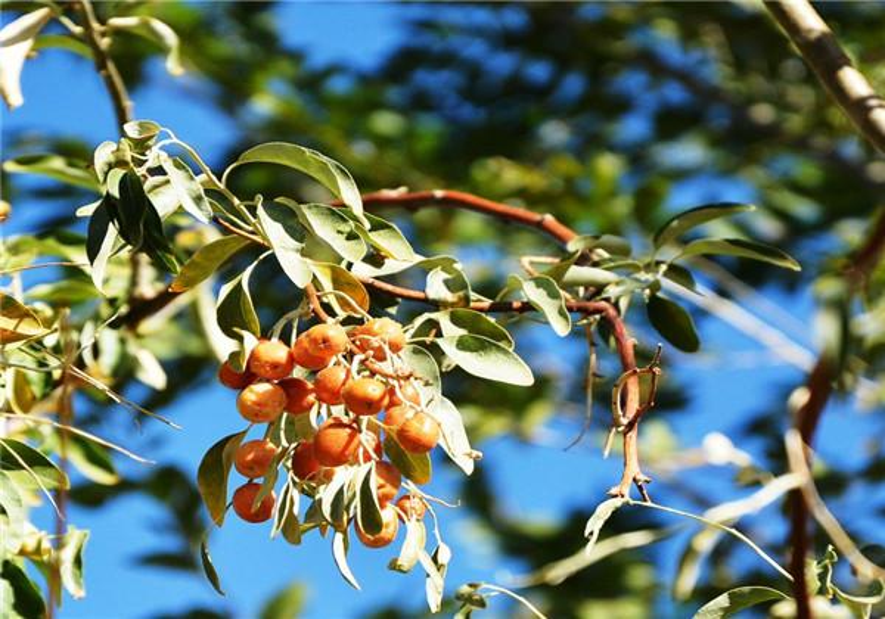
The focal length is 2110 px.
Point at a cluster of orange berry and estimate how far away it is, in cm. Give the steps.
Position in the image: (342, 410)
Edges: (251, 354), (425, 504)
Size in the image = √((425 − 251)² + (504 − 354)²) = 230 px
Actual size ≈ 5.4 cm
Depth = focal length × actual size / size in the image = 2110 × 5.4 / 230 = 49.5 cm
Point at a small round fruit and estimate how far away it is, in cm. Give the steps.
Position in the image: (379, 338)
Edges: (351, 338), (404, 336)
Size in the image = √((404 − 351)² + (338 − 336)²) = 53 px
Actual size ≈ 1.3 cm
Depth = focal length × actual size / size in the image = 2110 × 1.3 / 53 = 51.8 cm
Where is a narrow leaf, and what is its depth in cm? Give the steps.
Position in the image: (307, 167)
Edges: (252, 148), (359, 190)
Size in the image = √((359 − 252)² + (190 − 148)²) = 115 px
Actual size ≈ 2.8 cm
Depth = focal length × actual size / size in the image = 2110 × 2.8 / 115 = 51.4 cm
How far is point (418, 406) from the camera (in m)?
0.499
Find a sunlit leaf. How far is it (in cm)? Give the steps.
Position in the image: (696, 220)
Edges: (655, 236), (752, 205)
Size in the image = √((752 − 655)² + (236 − 205)²) = 102 px
Actual size ≈ 3.0 cm
Depth = focal length × actual size / size in the image = 2110 × 3.0 / 102 = 62.1 cm
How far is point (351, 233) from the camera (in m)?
0.517
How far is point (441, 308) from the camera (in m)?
0.551
